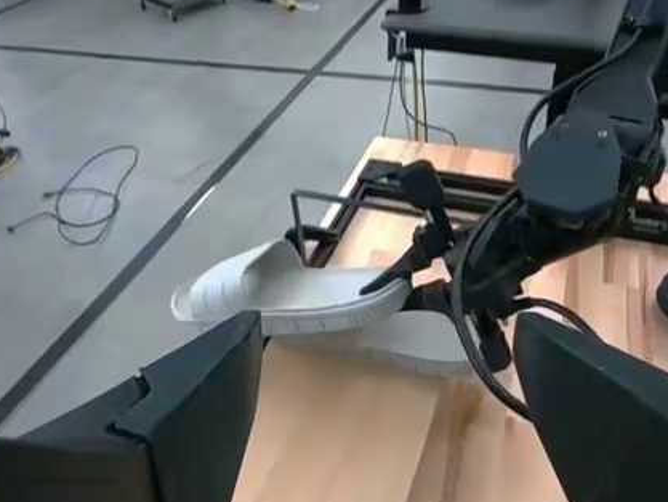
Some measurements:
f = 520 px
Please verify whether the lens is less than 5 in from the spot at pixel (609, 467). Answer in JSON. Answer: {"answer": true}
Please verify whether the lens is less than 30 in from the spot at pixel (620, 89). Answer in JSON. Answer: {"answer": true}
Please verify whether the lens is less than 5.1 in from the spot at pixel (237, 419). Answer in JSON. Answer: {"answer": true}
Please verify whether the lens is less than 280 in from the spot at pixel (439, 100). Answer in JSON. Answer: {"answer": true}
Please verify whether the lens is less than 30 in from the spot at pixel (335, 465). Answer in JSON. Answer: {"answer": true}
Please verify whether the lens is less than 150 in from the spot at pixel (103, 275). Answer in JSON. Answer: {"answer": true}
